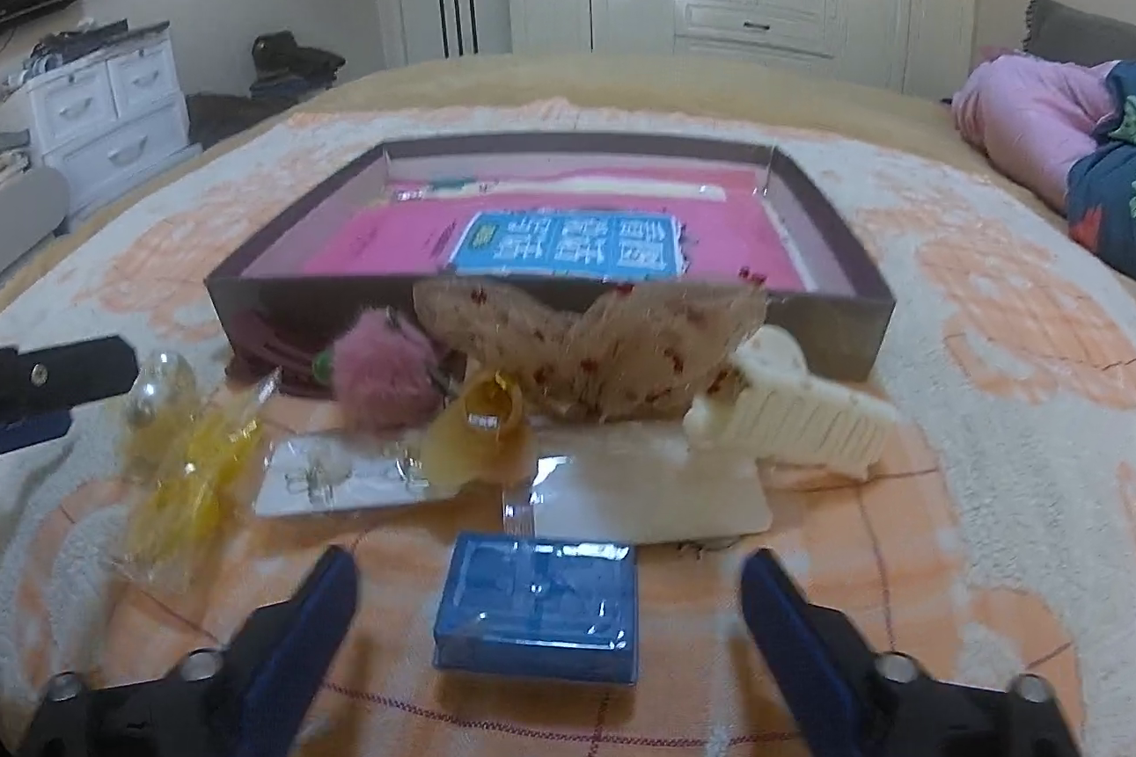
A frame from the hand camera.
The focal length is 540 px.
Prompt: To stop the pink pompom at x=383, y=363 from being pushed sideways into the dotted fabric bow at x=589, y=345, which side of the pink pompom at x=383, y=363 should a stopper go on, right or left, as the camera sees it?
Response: right

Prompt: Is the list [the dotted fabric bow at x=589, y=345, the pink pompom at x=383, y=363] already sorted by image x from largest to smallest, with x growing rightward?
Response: yes

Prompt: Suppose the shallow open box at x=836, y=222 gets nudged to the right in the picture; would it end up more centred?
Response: no

